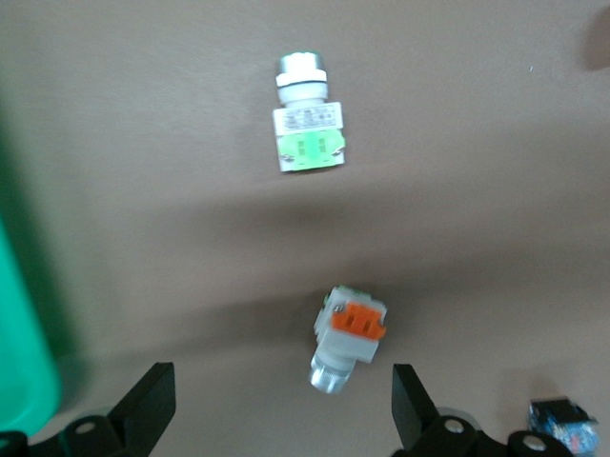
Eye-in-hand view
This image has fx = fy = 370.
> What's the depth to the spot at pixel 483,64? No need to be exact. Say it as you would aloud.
twenty-three centimetres
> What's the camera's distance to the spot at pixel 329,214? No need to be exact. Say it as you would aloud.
twenty-four centimetres
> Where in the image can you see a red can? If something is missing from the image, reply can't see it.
can't see it
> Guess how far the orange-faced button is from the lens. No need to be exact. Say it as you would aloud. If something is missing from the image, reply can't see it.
twenty-three centimetres
